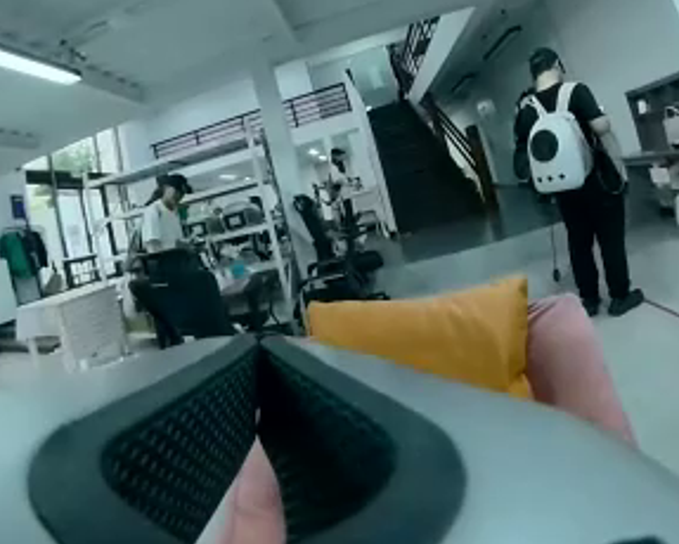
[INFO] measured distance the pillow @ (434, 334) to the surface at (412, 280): 3.06 meters
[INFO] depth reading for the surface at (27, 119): 2.87 meters
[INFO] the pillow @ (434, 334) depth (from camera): 0.62 meters
